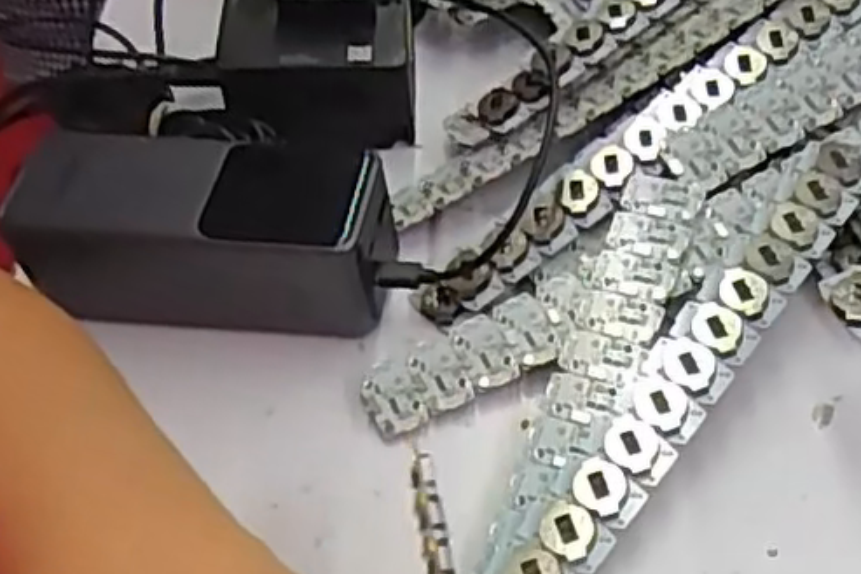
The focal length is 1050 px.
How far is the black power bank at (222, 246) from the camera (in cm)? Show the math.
Edges: (0, 219), (398, 246)
Physical span ~ 14.8 cm
Span in pixels = sqrt((398 - 0)**2 + (246 - 219)**2) = 399 px
Distance = focal length * physical span / span in pixels = 1050 * 14.8 / 399 = 38.9 cm
